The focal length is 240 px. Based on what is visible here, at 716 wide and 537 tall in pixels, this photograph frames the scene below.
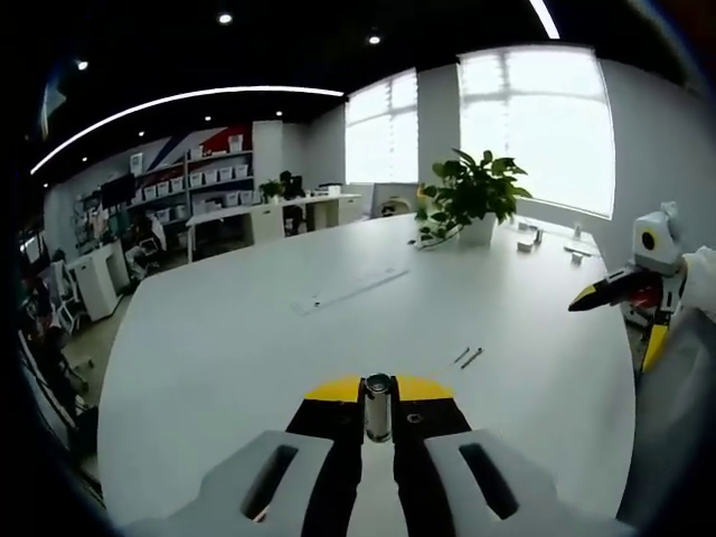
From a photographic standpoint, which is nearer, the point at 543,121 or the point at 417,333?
the point at 417,333

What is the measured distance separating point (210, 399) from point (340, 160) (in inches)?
182.49

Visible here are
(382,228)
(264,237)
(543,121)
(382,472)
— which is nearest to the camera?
(382,472)

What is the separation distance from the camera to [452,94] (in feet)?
6.932

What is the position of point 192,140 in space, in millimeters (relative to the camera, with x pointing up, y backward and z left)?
(2741, -3222, 3716)

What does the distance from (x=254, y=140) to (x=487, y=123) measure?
4518mm

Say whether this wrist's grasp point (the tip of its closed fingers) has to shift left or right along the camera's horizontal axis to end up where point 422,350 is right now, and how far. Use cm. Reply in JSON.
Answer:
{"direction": "right", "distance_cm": 6.8}

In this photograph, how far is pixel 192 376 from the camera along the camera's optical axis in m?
0.249

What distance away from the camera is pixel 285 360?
0.308m

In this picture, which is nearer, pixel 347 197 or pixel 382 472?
pixel 382 472

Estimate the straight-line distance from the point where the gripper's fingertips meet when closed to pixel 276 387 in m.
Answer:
0.210

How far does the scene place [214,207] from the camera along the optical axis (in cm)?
381.0

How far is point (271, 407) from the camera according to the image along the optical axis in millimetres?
228

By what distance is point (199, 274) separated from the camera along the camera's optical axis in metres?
0.607

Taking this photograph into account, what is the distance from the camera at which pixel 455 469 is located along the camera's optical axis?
4.3 centimetres

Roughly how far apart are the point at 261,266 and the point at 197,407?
508 mm

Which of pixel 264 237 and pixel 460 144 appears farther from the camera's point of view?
pixel 264 237

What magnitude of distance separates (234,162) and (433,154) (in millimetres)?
3928

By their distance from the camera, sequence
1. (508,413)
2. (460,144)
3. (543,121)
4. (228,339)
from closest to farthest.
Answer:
(508,413) → (228,339) → (543,121) → (460,144)

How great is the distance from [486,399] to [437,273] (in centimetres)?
38.8

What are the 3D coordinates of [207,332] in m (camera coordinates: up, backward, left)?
(-0.110, -0.350, 0.307)

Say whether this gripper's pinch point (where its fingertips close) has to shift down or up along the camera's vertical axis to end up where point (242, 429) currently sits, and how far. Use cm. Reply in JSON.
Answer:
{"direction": "down", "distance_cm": 11.6}

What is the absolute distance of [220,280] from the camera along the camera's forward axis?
56.9cm

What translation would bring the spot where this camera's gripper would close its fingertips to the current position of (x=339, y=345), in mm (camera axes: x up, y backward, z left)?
(-50, -228, 54)

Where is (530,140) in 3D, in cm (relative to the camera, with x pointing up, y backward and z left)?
(135.2, -172.8, -160.2)

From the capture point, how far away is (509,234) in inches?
40.81

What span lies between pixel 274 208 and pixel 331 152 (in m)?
2.410
